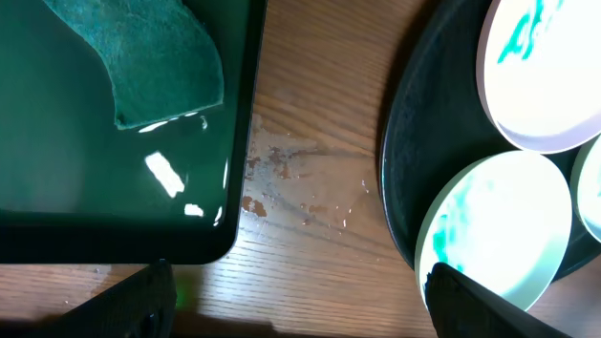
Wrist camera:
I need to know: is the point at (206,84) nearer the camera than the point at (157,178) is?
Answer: yes
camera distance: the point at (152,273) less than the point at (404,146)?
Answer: yes
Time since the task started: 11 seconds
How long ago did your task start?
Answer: 11 seconds ago
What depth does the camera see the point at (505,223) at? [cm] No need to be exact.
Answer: 31
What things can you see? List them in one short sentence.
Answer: I can see a dark green tray, a green cloth-like piece, a dark round tray, several white dishes, a wooden surface and two black gripper fingers.
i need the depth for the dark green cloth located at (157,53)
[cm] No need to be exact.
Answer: 17
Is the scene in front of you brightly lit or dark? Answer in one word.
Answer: Bright
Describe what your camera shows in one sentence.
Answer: A dark green tray holding a green cloth-like piece sits on a worn wooden surface, next to a dark round tray with white dishes on it, with two black gripper fingers at the bottom edge.
